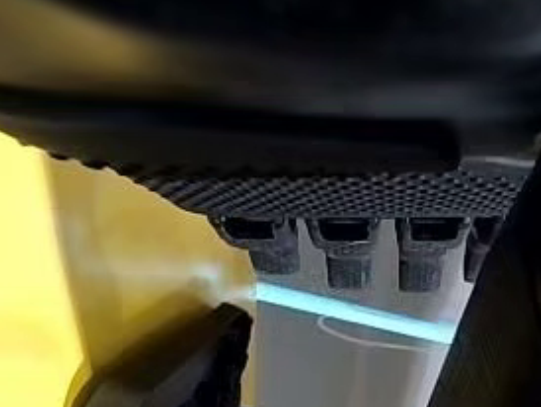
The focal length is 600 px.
Question: Looking at this photo, what's the depth of the spot at <520, 384>? Reply in plain English.
Answer: The spot at <520, 384> sits about 6.0 cm away.

Question: Measured from the camera, is the spot at <64, 257> farther than the spot at <386, 97>?
Answer: yes

Question: Estimate how far the spot at <417, 192> lies from the spot at <32, 89> in the physical scene. Reply in plain English.
Answer: Looks like 5.1 cm.

Question: From the camera, how far is the spot at <79, 137>? Reply in plain English.
Answer: 8.4 cm, roughly.

